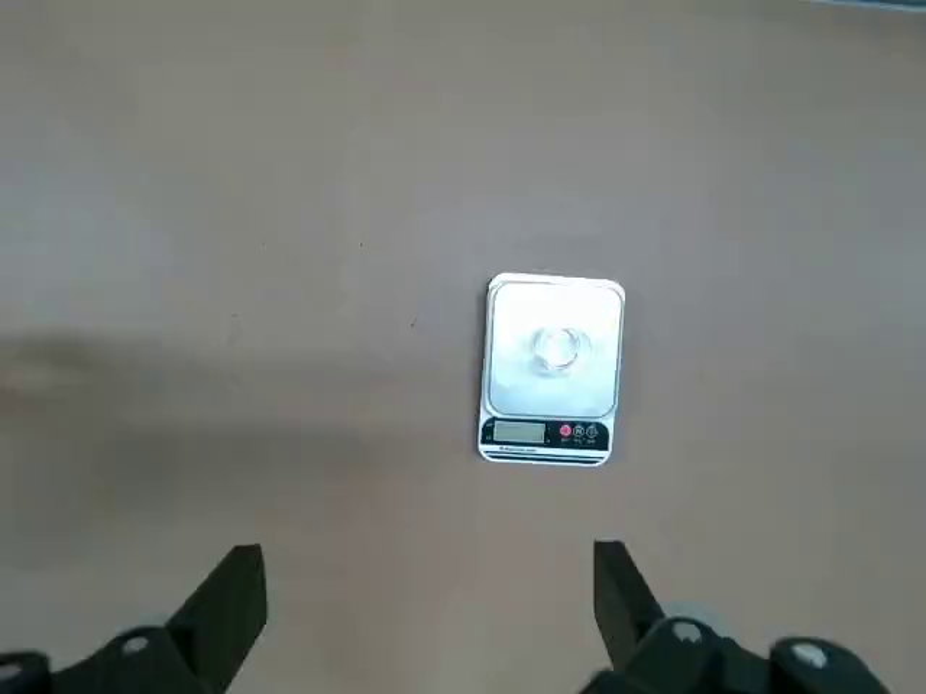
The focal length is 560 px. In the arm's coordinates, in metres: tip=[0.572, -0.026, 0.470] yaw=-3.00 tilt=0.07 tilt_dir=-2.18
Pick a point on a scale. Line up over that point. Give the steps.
Scale: pixel (554, 328)
Where the gripper would land: (438, 372)
Error right in the picture ≈ 0.121 m
Error up in the picture ≈ 0.047 m
Picture right, in the arm's axes = (cos(yaw), sin(yaw)) = (cos(-3.00), sin(-3.00)) = (-0.990, -0.141)
Picture up, in the arm's axes = (-sin(yaw), cos(yaw)) = (0.141, -0.990)
Move = error right × picture right + error up × picture up = 0.121 × (-0.990, -0.141) + 0.047 × (0.141, -0.990) = (-0.113, -0.064) m
Goal = tip + move = (0.572, -0.026) + (-0.113, -0.064) = (0.459, -0.090) m
Distance to move = √((-0.113)² + (-0.064)²) = 0.130 m
Lined up already (within 0.02 m)? 0.130 ≥ 0.02, so no
